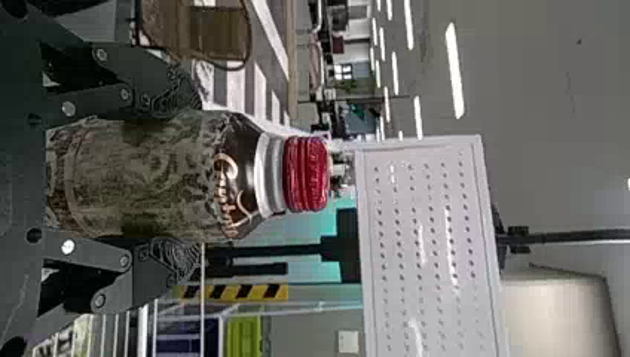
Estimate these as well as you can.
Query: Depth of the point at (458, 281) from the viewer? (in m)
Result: 0.45
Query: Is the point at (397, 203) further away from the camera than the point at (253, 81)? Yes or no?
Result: No.
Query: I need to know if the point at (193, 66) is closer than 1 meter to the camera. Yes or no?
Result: No.
